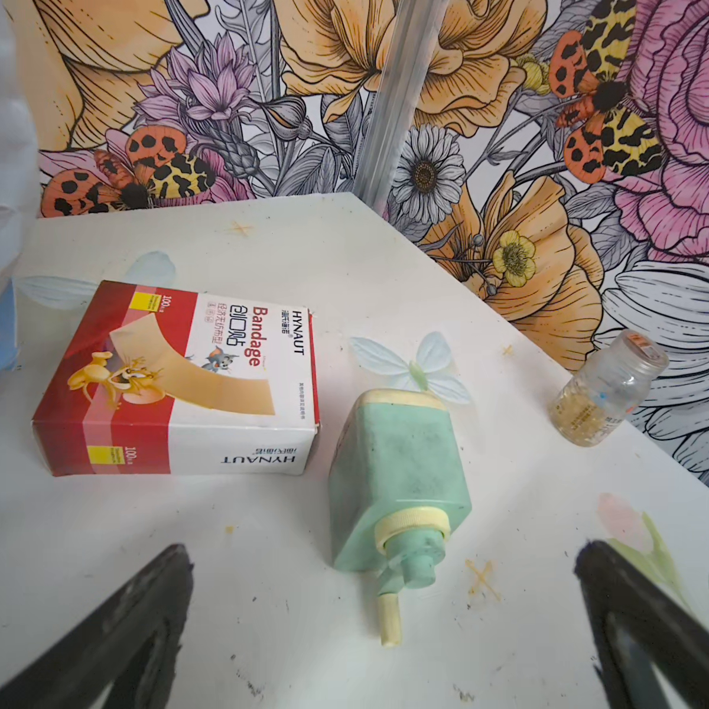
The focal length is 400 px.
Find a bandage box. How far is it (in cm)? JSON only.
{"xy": [181, 390], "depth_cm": 21.7}
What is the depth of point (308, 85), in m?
0.45
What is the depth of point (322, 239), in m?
0.46
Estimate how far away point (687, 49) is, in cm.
34.1
